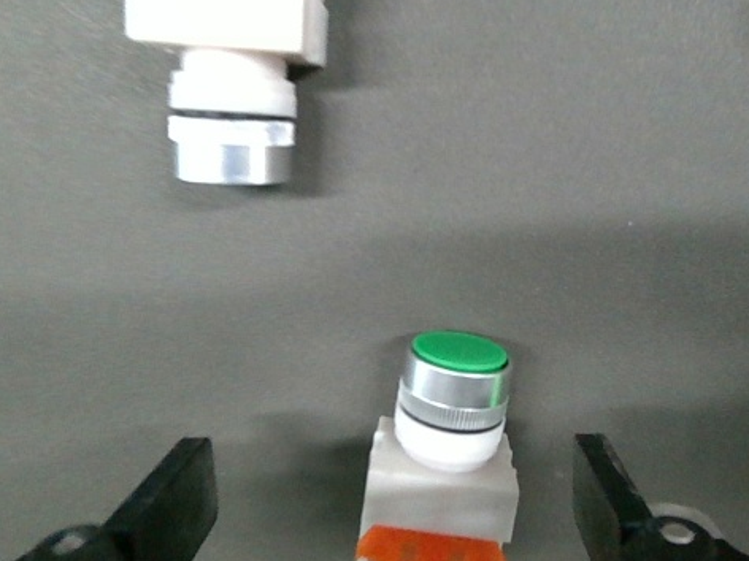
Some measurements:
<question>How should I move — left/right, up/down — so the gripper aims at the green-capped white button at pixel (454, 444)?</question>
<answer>Right by 0.6 inches; up by 0.6 inches</answer>
